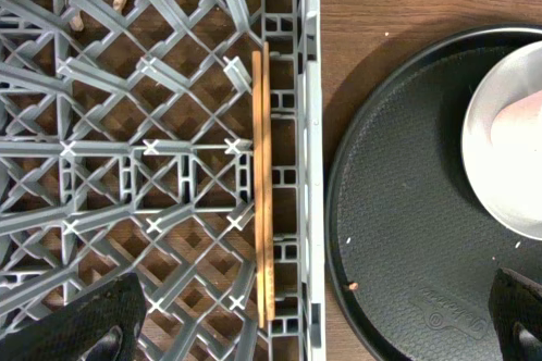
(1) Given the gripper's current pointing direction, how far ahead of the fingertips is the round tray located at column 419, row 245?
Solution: I'd say 200 millimetres.
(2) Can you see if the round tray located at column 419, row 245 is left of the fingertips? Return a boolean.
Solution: False
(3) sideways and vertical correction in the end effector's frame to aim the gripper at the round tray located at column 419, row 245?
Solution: Go 96 millimetres right and 145 millimetres down.
